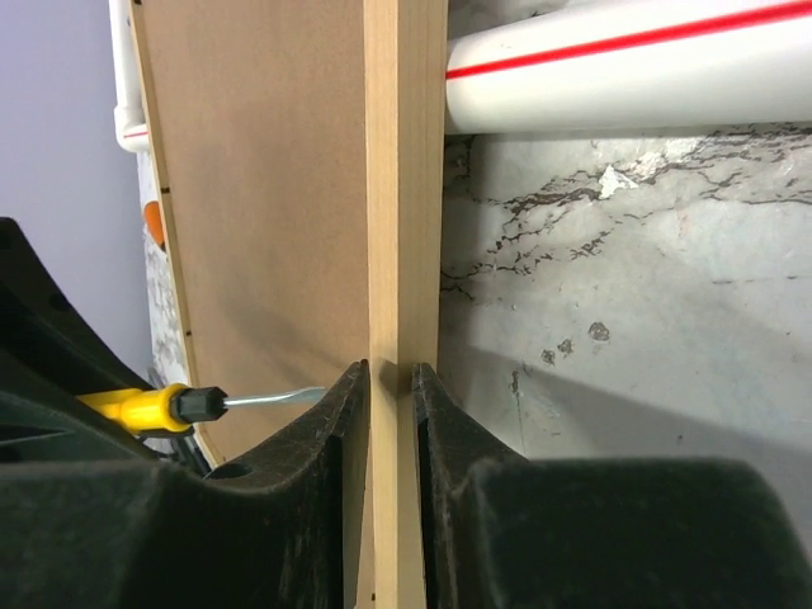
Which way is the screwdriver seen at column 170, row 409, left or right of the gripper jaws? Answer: left
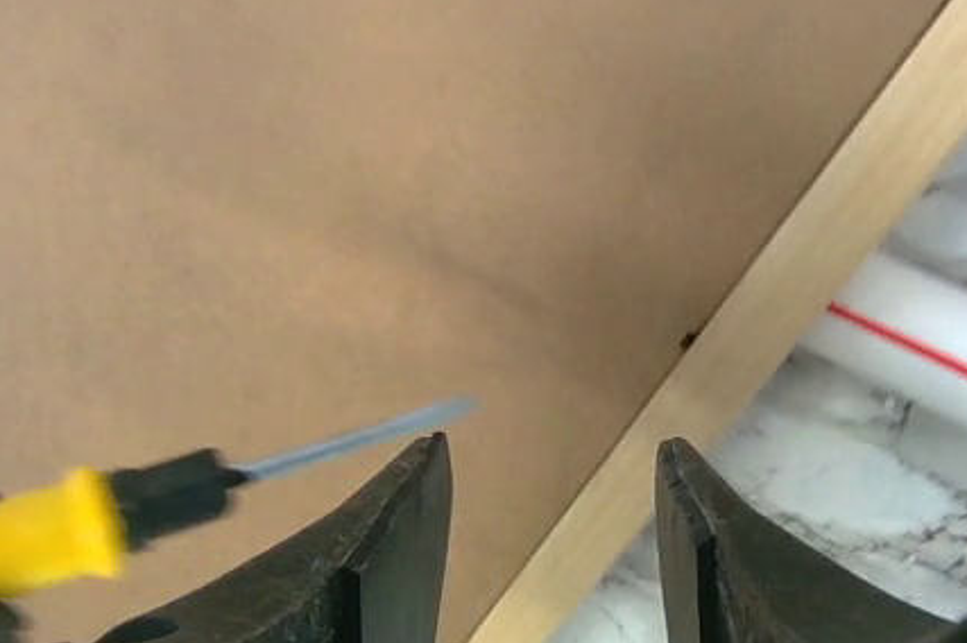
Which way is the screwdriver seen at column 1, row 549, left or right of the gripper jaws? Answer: left
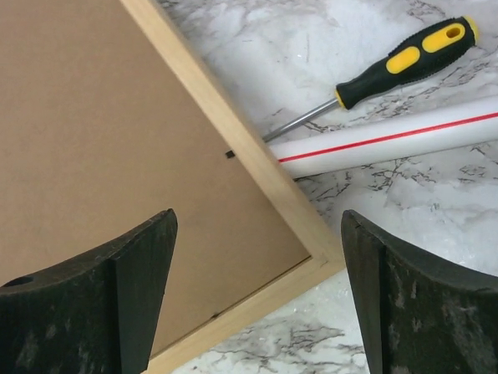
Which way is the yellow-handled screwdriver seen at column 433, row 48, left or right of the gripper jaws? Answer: right
